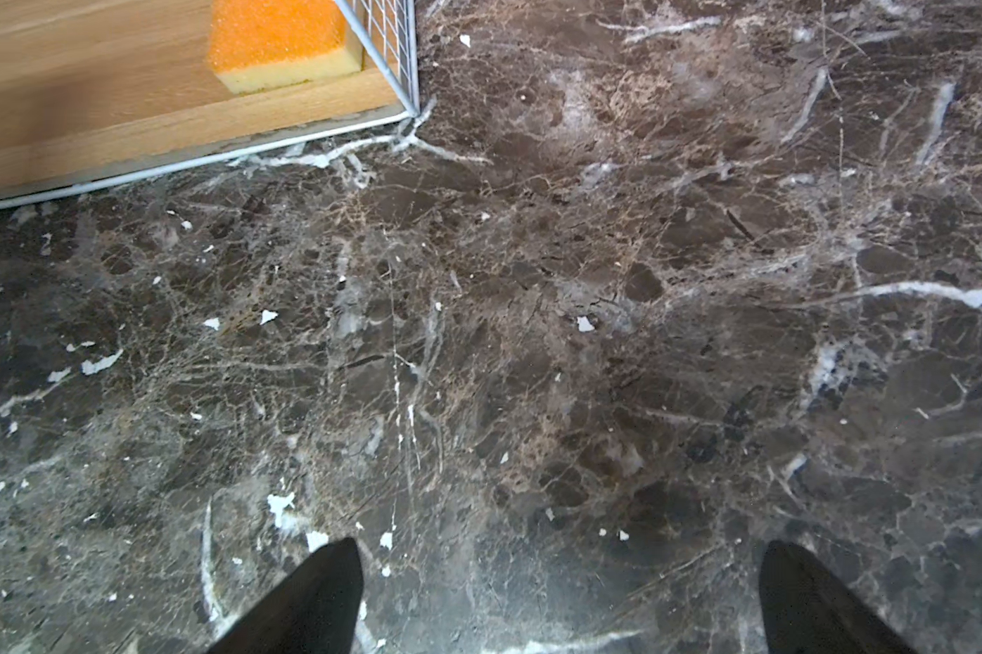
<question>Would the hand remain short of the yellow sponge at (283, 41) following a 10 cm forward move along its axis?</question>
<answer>yes</answer>
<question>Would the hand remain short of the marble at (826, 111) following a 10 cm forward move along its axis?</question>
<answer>yes</answer>
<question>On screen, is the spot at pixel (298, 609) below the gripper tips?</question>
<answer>Yes.</answer>
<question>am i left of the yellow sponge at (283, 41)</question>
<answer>no</answer>
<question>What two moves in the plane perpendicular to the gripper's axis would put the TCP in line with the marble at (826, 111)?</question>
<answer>The alignment correction needed for the marble at (826, 111) in the gripper's own frame is 12.8 cm right and 6.1 cm up.</answer>
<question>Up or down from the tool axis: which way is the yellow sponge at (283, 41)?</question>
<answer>In the gripper frame, pointing straight at the yellow sponge at (283, 41) requires the gripper to move up.</answer>
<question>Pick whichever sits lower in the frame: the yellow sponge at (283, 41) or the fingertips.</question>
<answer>In the frame, the fingertips appear lower than the yellow sponge at (283, 41).</answer>
